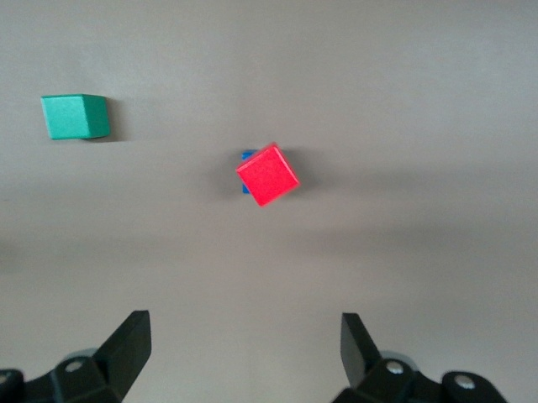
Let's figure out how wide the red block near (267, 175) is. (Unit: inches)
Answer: about 2.0 inches
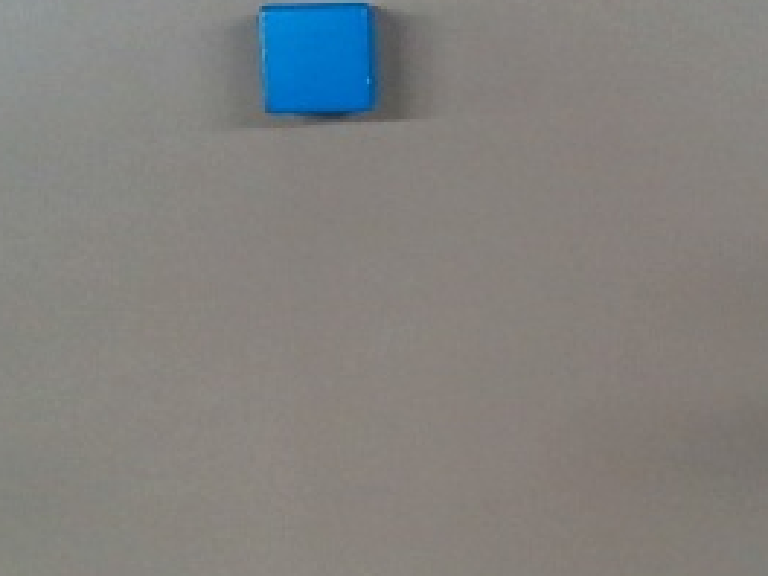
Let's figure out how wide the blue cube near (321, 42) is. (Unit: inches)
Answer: about 2.0 inches
